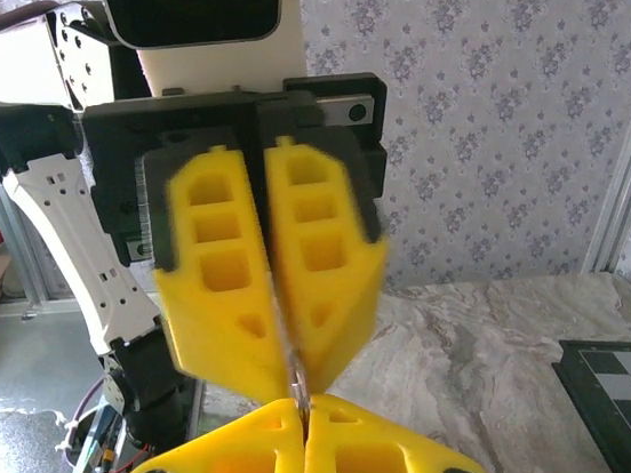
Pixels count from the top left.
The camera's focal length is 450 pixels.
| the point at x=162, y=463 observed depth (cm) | 7 |
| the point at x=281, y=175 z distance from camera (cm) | 12 |
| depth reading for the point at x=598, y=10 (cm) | 67 |
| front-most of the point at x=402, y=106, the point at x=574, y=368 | point at x=574, y=368 |
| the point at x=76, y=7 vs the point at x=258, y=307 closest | point at x=258, y=307 |
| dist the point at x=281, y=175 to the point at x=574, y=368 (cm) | 58 |
